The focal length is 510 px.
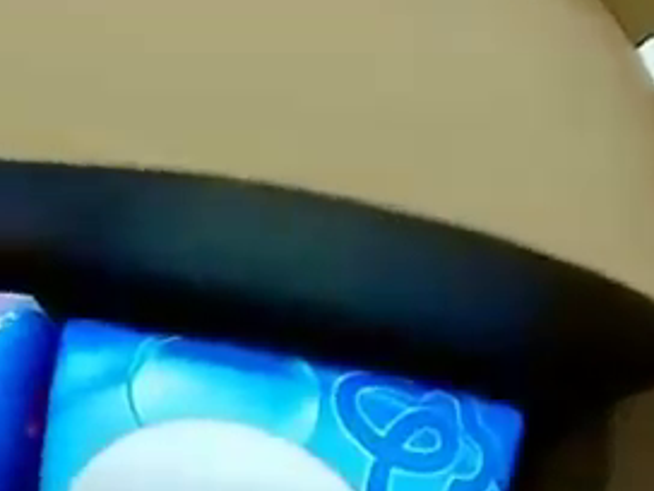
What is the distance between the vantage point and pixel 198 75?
73mm

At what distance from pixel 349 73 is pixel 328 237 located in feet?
0.09

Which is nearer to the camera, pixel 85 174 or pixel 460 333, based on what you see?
pixel 85 174

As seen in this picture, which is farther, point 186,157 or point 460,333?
point 460,333

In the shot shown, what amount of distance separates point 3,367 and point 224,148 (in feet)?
0.20

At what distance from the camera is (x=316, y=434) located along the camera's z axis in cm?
7.7

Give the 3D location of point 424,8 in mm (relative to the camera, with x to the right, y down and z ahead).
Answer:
(22, -50, 98)

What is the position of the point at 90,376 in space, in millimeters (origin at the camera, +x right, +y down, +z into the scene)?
(-41, 22, 79)

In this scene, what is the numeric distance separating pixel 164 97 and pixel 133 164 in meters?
0.01

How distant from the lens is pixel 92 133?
0.07 m

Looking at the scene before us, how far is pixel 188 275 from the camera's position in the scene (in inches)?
3.34

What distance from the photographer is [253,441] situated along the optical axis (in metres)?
0.07

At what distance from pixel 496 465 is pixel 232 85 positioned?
0.08 meters

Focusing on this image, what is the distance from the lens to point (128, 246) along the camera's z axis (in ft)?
0.26

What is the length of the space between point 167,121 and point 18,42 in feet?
0.13

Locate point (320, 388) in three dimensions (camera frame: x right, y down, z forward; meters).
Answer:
(-0.001, 0.024, 0.082)

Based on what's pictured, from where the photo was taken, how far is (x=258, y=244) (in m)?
0.07

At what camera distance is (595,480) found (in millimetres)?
87

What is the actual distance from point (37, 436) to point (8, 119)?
0.06m

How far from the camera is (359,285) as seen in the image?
0.262ft
